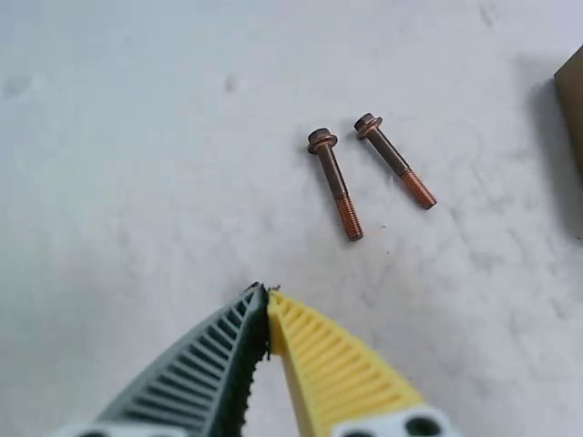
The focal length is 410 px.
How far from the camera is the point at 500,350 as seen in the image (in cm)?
23.4

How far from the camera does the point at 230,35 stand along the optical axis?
308mm

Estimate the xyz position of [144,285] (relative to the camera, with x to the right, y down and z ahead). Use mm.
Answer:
(-81, 36, 227)

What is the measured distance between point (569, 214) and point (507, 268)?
2.51 inches

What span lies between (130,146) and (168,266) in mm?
84

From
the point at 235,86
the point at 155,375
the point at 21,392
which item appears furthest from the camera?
the point at 235,86

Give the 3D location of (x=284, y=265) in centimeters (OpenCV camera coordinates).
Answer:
(-0.4, 2.6, 24.0)

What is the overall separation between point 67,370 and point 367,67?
0.896ft

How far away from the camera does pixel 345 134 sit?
281mm

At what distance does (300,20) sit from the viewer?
1.055 ft

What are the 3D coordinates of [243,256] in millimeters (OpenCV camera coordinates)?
(-28, 21, 239)

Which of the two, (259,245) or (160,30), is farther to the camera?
(160,30)

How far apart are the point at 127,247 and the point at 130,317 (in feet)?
0.131

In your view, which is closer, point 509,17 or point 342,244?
point 342,244

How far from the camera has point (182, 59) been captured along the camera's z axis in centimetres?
29.4

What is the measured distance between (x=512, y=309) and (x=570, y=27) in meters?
0.264

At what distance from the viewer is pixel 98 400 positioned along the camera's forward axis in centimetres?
20.4

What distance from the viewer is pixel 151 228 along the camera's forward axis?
0.240 meters

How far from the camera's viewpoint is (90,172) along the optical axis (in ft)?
0.820

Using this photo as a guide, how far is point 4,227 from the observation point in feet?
0.761

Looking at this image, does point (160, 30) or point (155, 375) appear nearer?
point (155, 375)

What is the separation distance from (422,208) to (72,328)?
8.39 inches

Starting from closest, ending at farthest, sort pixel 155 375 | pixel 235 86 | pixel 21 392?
1. pixel 155 375
2. pixel 21 392
3. pixel 235 86
